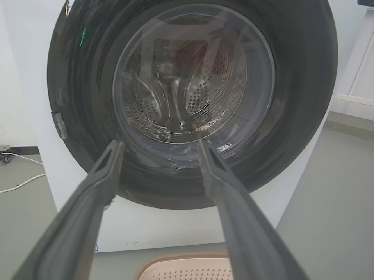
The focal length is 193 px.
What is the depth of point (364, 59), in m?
1.275
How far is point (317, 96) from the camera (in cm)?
33.5
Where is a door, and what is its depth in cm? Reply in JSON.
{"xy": [161, 144], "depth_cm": 44.1}
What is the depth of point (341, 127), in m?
1.375
